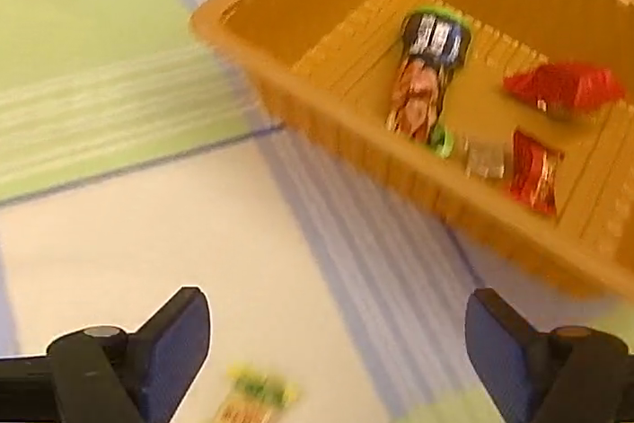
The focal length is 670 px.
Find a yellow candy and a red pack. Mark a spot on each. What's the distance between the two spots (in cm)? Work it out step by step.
Yellow candy: at (249, 410), depth ~ 25.8 cm
Red pack: at (563, 87), depth ~ 37.9 cm
Offset in the image plane ~ 22.1 cm
Depth offset = 37.9 - 25.8 = 12.1 cm
Straight-line distance = sqrt(offset in the image plane**2 + depth offset**2) = sqrt(22.1**2 + 12.1**2) = 25.2 cm
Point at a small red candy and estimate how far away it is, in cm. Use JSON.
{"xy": [536, 181], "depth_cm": 34.7}
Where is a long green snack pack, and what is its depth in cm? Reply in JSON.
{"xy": [424, 83], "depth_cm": 36.9}
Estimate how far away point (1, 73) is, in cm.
37.0
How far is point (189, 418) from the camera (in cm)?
26.2
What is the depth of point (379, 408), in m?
0.277
